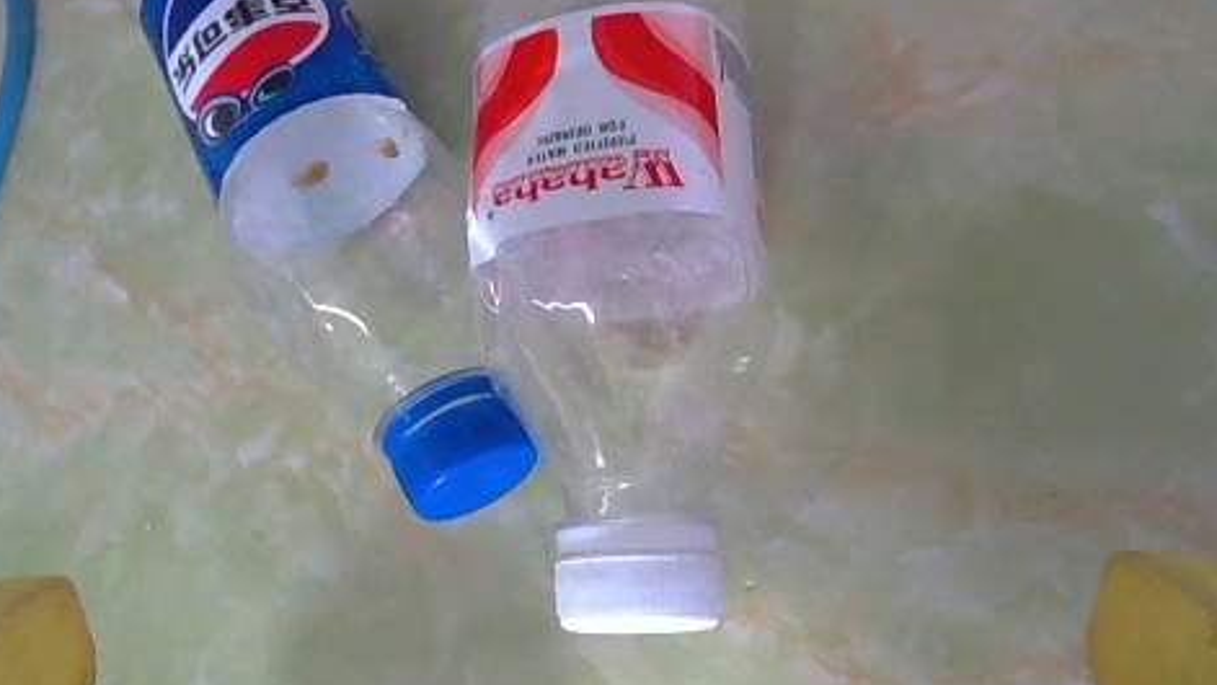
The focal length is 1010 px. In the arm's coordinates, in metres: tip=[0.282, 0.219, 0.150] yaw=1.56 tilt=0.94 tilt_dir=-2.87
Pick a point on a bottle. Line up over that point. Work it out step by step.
Bottle: at (613, 169)
Spot straight below the gripper: (823, 663)
Gap right in the picture ≈ -0.019 m
Gap up in the picture ≈ 0.087 m
Picture right, in the arm's axes = (cos(yaw), sin(yaw)) = (cos(1.56), sin(1.56)) = (0.011, 1.000)
Picture up, in the arm's axes = (-sin(yaw), cos(yaw)) = (-1.000, 0.011)
Move = gap right × picture right + gap up × picture up = -0.019 × (0.011, 1.000) + 0.087 × (-1.000, 0.011) = (-0.087, -0.018) m
Goal = tip + move = (0.282, 0.219) + (-0.087, -0.018) = (0.195, 0.201) m
Length of the move = √((-0.087)² + (-0.018)²) = 0.089 m
Lined up already (within 0.02 m)? 0.089 ≥ 0.02, so no
